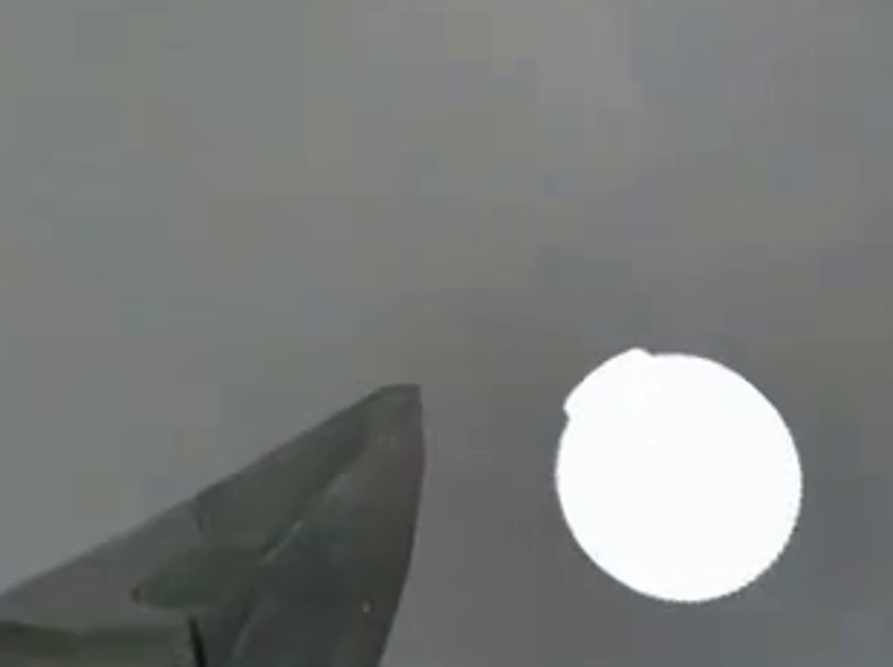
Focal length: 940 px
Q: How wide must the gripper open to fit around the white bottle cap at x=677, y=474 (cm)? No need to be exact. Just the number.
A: 3
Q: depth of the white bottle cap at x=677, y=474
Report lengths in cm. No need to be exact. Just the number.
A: 11
